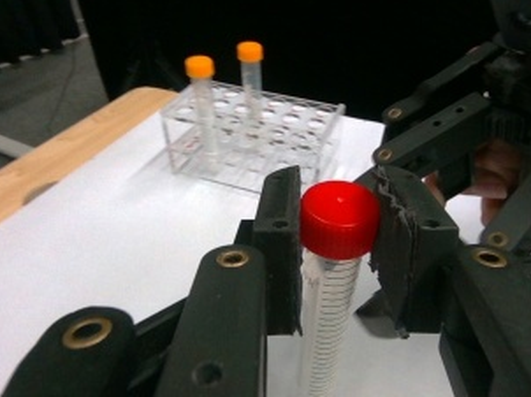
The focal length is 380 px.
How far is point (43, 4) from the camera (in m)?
2.015
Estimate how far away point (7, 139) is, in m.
1.430
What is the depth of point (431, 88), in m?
0.168
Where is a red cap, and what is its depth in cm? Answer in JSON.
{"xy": [340, 208], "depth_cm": 9.3}
